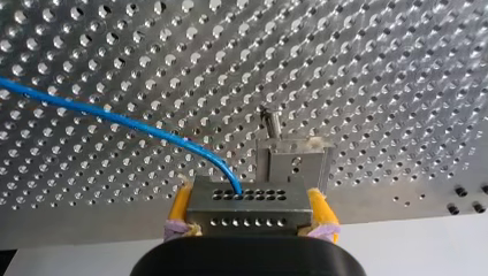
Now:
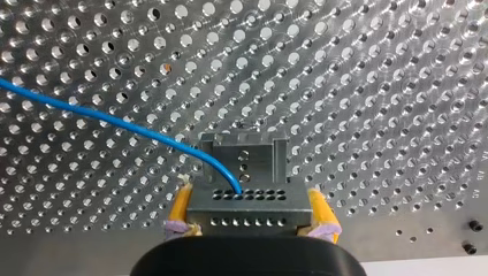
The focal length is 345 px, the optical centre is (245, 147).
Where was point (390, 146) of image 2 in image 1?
[398, 127]
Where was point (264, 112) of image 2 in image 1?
[287, 97]
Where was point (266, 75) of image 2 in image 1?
[292, 63]
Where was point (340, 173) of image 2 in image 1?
[351, 150]
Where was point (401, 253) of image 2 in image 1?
[395, 215]
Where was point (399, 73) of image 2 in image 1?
[415, 62]
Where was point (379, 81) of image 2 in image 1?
[396, 70]
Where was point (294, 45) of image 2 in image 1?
[322, 36]
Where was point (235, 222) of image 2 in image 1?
moved
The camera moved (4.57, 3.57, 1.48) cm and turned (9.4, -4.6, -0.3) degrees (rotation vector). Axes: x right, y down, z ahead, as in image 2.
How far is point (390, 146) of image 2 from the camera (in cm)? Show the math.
Same point in image 1: (398, 127)
Lens distortion: small
With the camera's turn undone = (398, 127) rotated by (-9.4, 4.6, 0.3) degrees = (433, 185)
Shift in x = 433 - 390 = 43 px
Pixels from centre = 433 - 245 = 188 px
Depth = (focal length * move right - pixels from centre * move ahead) / shift = (345 * 4.57 - 188 * 1.48) / 43 = (1576.65 - 278.24) / 43 = 1298.41 / 43 = 30.2 cm
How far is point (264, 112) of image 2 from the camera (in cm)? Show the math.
Same point in image 1: (287, 97)
Lens distortion: small
With the camera's turn undone = (287, 97) rotated by (-9.4, 4.6, 0.3) degrees = (315, 154)
Shift in x = 315 - 264 = 51 px
Pixels from centre = 315 - 245 = 70 px
Depth = (focal length * move right - pixels from centre * move ahead) / shift = (345 * 4.57 - 70 * 1.48) / 51 = (1576.65 - 103.6) / 51 = 1473.05 / 51 = 28.9 cm
